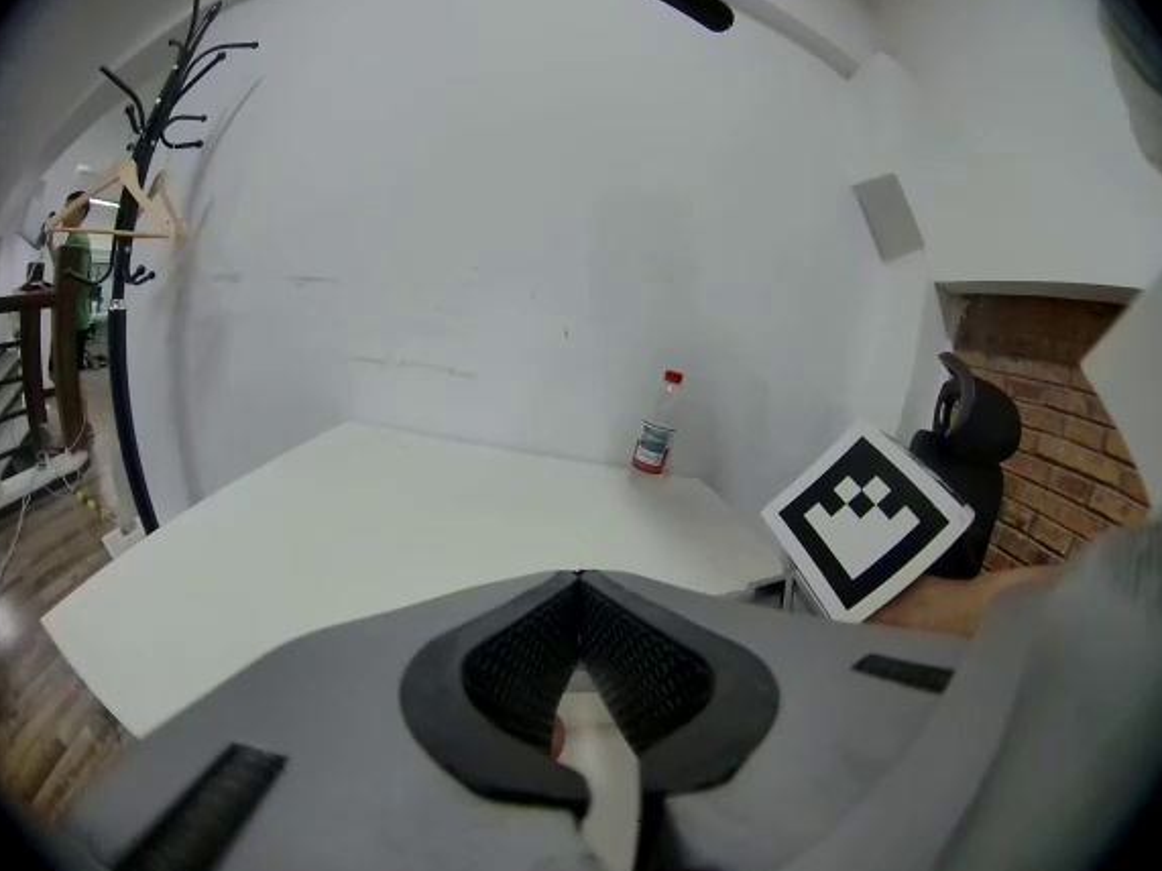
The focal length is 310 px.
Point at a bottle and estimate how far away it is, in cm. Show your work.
Pixel: (654, 444)
Endpoints: (646, 473), (674, 371)
Size in pixels = √((674 − 646)² + (473 − 371)²) = 106 px
True size ≈ 20.0 cm
Distance from the camera = focal length × true size / size in pixels = 310 × 20.0 / 106 = 58.5 cm
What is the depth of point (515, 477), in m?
0.54
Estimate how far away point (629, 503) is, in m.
0.53
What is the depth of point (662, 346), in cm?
63.8
